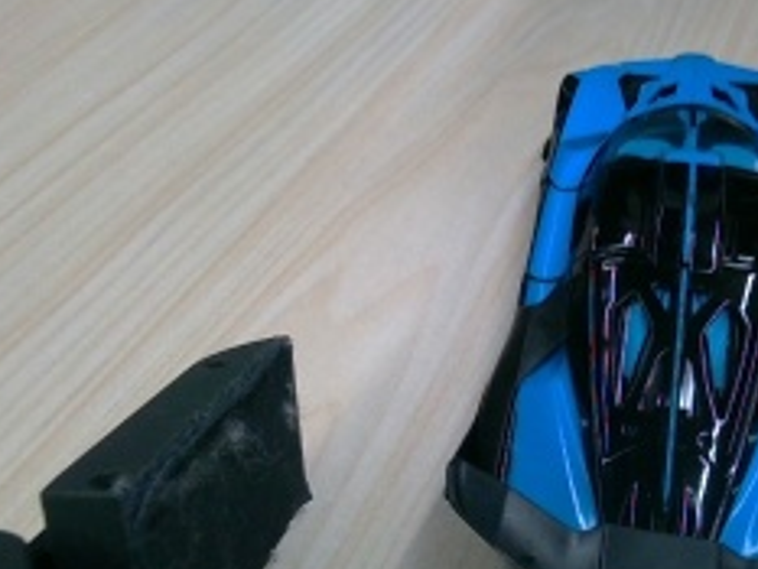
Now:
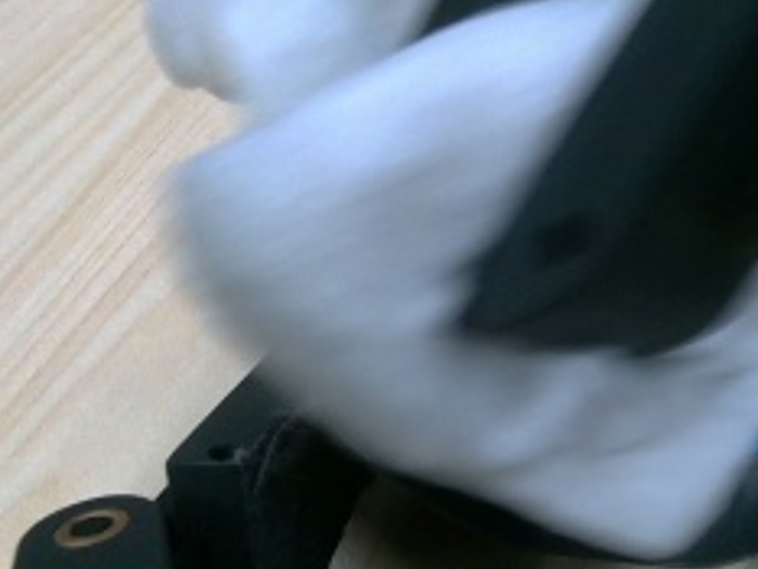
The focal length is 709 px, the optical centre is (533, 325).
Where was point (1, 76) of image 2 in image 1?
[202, 139]
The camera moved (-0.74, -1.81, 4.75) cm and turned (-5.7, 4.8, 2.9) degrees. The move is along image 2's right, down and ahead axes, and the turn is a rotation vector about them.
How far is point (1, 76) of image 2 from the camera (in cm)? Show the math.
Same point in image 1: (202, 139)
Lens distortion: small
Corrected for the turn = (202, 139) rotated by (5.7, -4.8, -2.9) degrees = (103, 71)
Parallax in x = 103 − 1 = 102 px
Pixels from centre = 103 − 533 = -430 px
Depth = (focal length × move right − pixels from centre × move ahead) / parallax = (709 × (-0.74) − (-430) × 4.75) / 102 = (-524.66 − (-2042.5)) / 102 = 1517.84 / 102 = 14.9 cm
